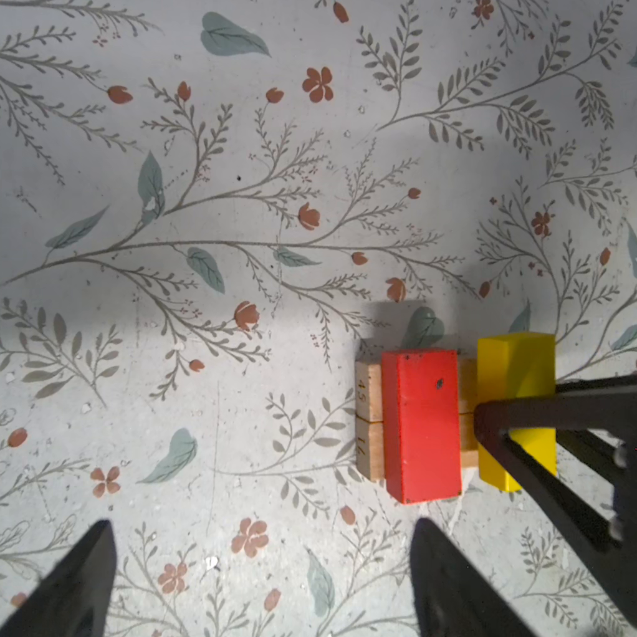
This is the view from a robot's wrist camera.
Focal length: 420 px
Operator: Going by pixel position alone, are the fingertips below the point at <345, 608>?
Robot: No.
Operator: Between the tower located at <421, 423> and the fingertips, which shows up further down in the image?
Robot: The fingertips.
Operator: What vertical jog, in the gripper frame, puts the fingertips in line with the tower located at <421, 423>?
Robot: Down 3.5 centimetres.
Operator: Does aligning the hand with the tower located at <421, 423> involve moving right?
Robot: Yes.
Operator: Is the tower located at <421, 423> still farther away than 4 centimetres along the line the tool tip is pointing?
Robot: Yes.
